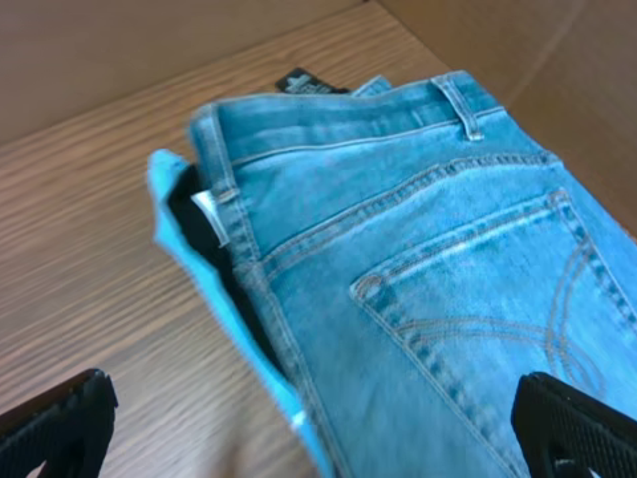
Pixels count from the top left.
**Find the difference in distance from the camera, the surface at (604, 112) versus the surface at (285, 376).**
Roughly 5.6 centimetres.

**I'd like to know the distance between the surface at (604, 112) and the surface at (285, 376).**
Roughly 24.7 centimetres.

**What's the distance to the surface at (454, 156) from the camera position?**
Roughly 25.2 centimetres.

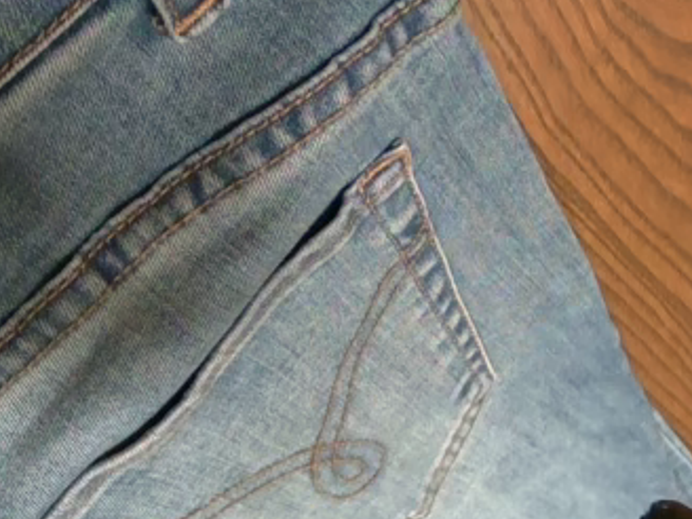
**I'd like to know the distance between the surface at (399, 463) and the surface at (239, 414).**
Roughly 7.4 centimetres.

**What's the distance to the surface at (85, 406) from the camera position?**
Roughly 16.4 centimetres.

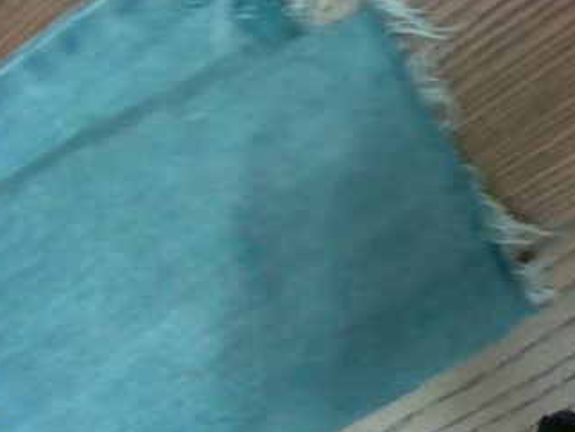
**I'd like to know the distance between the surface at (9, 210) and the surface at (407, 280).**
Roughly 16.1 centimetres.

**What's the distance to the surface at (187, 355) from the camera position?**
Roughly 23.8 centimetres.

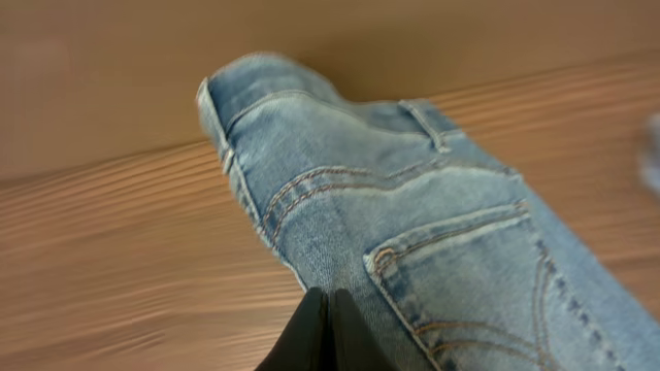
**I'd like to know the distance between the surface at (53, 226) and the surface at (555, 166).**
Roughly 43.5 centimetres.

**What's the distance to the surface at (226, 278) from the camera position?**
Roughly 25.9 centimetres.

